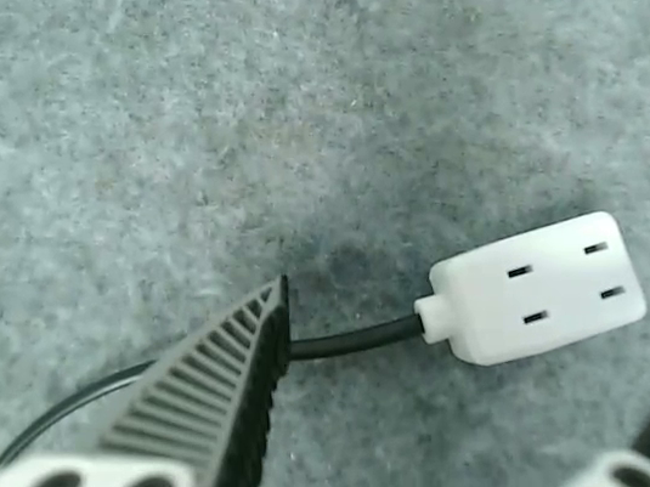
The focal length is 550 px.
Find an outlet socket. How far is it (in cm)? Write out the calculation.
Location: (530, 288)
Endpoints: (424, 329), (631, 259)
Size in the image = sqrt((631 - 424)**2 + (329 - 259)**2) = 219 px
Real size ~ 5.7 cm
Depth = focal length * real size / size in the image = 550 * 5.7 / 219 = 14.3 cm
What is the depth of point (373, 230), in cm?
15.7
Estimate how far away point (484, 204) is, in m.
0.162
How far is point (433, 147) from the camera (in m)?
0.163
